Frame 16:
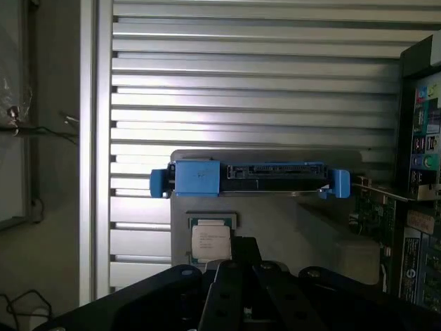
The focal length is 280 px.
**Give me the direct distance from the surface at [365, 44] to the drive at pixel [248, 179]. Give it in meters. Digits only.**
0.251

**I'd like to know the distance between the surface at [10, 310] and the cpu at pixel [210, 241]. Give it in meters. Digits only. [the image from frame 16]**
1.381

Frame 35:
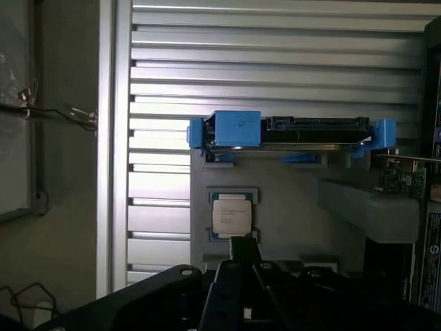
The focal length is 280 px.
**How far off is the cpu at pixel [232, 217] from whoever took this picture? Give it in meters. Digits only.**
0.299

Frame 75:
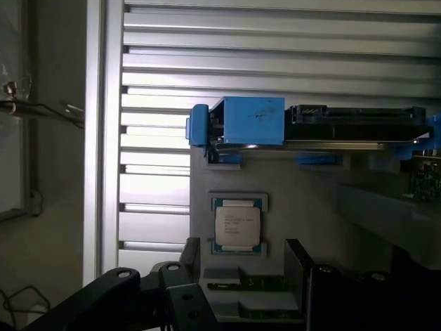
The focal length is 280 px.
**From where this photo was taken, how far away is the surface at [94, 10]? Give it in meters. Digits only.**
0.272

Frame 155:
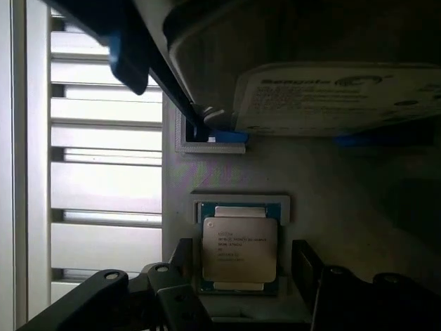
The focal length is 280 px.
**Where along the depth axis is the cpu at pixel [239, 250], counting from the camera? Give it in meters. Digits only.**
0.154

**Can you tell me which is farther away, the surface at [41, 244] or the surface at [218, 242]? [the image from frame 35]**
surface at [41, 244]

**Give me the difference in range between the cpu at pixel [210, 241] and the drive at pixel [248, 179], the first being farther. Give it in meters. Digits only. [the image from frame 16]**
0.137

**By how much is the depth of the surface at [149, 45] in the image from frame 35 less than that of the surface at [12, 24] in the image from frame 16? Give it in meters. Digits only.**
0.704

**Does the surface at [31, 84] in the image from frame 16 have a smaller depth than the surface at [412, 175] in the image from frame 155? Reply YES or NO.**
NO.

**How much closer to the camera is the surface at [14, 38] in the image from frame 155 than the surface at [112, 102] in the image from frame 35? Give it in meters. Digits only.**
0.149

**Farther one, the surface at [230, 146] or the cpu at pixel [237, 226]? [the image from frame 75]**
cpu at pixel [237, 226]

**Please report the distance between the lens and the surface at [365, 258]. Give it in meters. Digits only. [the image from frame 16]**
0.176

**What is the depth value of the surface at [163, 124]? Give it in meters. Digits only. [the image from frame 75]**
0.279

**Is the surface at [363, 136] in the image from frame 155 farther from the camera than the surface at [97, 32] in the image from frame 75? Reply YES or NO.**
NO.

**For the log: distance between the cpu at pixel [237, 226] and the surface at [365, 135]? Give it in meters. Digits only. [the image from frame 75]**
0.162

